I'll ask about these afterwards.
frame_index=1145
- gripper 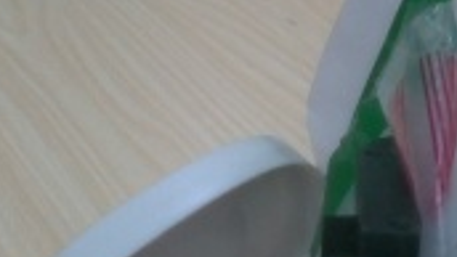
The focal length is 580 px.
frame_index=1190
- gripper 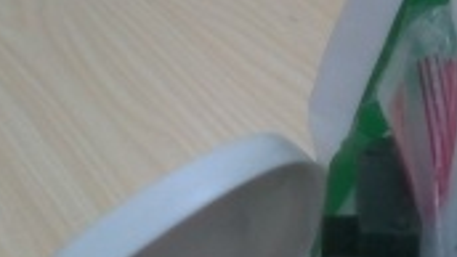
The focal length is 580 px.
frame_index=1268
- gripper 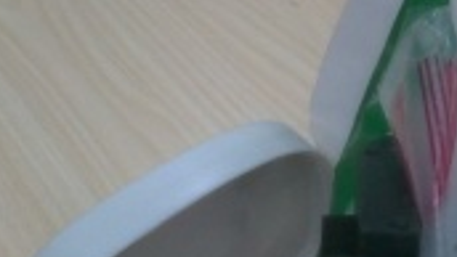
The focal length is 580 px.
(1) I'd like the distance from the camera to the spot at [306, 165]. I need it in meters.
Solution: The spot at [306, 165] lies at roughly 0.117 metres from the camera.
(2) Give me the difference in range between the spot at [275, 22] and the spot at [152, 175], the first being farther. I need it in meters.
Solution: Seen from the camera, the spot at [275, 22] lies further off than the spot at [152, 175] by about 0.288 metres.
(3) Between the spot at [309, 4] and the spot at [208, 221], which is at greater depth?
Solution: Of the spot at [309, 4] and the spot at [208, 221], the camera is farther from the spot at [309, 4].
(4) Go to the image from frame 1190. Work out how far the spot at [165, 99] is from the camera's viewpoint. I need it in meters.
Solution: Along the camera's viewing axis, the spot at [165, 99] is 0.381 metres out.
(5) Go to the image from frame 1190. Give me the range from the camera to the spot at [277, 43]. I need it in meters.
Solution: As far as I can tell, the spot at [277, 43] is 0.405 metres from the camera.
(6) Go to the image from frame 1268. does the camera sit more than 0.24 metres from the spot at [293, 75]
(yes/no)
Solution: Yes
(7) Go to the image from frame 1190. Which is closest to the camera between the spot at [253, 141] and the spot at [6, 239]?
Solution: Between the spot at [6, 239] and the spot at [253, 141], the nearer to the camera turns out to be the spot at [253, 141].
